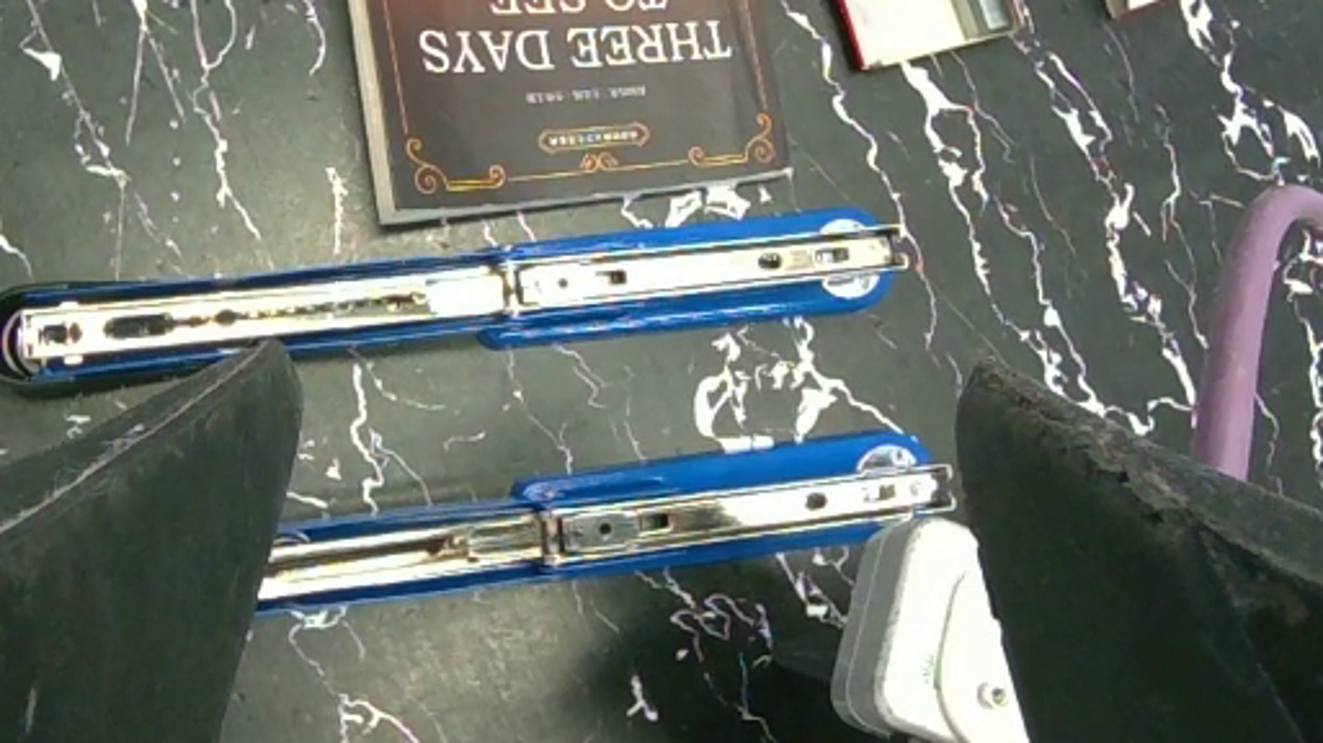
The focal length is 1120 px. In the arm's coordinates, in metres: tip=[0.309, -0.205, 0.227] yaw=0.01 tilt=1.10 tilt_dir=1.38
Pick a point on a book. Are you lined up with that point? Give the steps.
Book: at (568, 81)
Going straight down, the gripper lands at: (378, 413)
Gap right in the picture ~ 0.056 m
Gap up in the picture ~ 0.108 m
Picture right, in the arm's axes = (cos(yaw), sin(yaw)) = (cos(0.01), sin(0.01)) = (1.000, 0.010)
Picture up, in the arm's axes = (-sin(yaw), cos(yaw)) = (-0.010, 1.000)
Move = gap right * picture right + gap up * picture up = 0.056 * (1.000, 0.010) + 0.108 * (-0.010, 1.000) = (0.055, 0.109) m
Goal = tip + move = (0.309, -0.205) + (0.055, 0.109) = (0.364, -0.096) m
Length of the move = sqrt(0.055**2 + 0.109**2) = 0.122 m
Lined up (within 0.02 m)? 0.122 >= 0.02, so no
